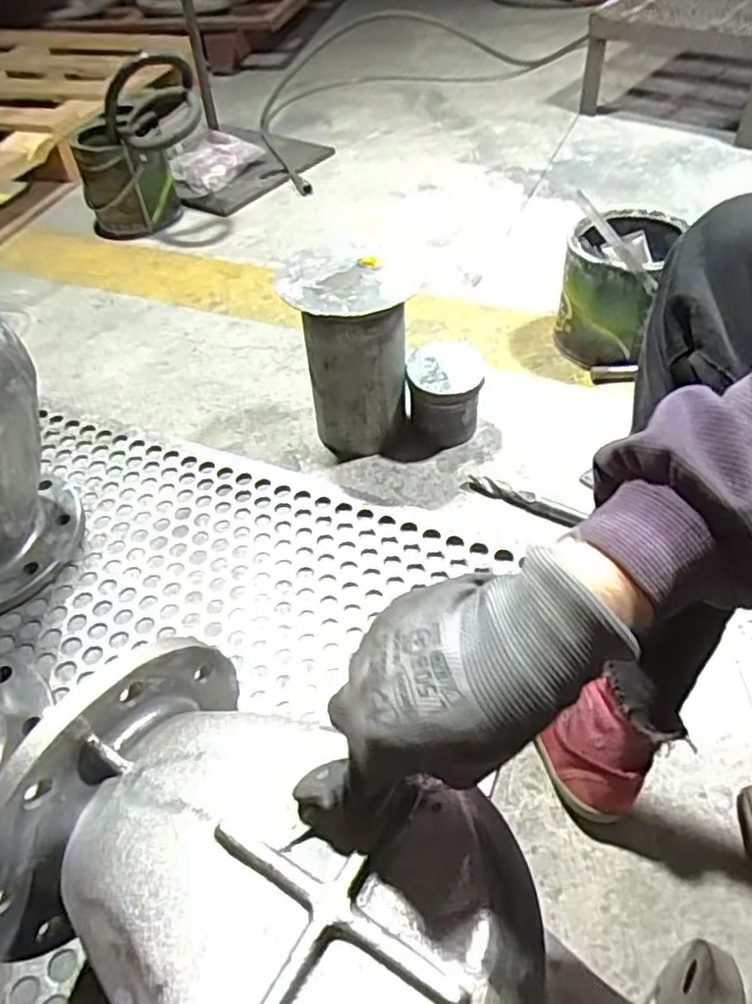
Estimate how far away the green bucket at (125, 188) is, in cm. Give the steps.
Edges: (101, 120), (135, 239)
Actual span ~ 22.2 cm
Apparent span = sqrt((135 - 101)**2 + (239 - 120)**2) = 124 px
Focal length ~ 690 px
Depth = focal length * actual span / apparent span = 690 * 22.2 / 124 = 123.5 cm
